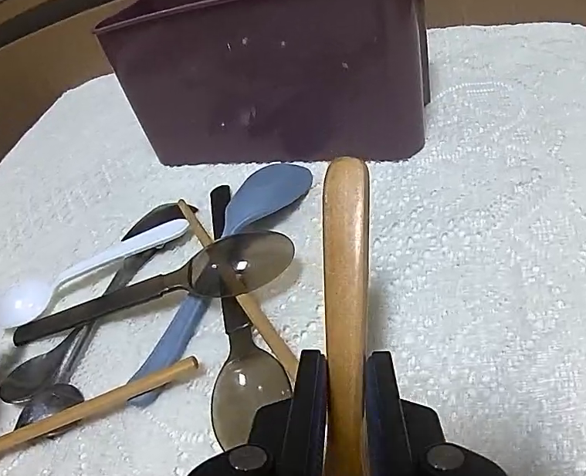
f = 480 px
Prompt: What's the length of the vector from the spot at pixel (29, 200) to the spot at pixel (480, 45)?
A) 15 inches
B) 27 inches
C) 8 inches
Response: A) 15 inches

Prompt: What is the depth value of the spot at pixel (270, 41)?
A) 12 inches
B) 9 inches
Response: B) 9 inches

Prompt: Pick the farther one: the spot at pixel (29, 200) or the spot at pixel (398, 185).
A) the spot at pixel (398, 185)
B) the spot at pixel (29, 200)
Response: B) the spot at pixel (29, 200)

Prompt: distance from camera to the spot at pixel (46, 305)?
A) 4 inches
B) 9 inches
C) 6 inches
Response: B) 9 inches

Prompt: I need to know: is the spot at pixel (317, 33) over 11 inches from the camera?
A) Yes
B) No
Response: B) No

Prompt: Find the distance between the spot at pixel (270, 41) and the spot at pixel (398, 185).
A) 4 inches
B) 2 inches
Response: A) 4 inches

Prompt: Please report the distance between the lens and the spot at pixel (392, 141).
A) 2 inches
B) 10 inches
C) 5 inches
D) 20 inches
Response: B) 10 inches

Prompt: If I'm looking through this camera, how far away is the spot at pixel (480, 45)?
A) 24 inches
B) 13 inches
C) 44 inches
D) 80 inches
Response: B) 13 inches

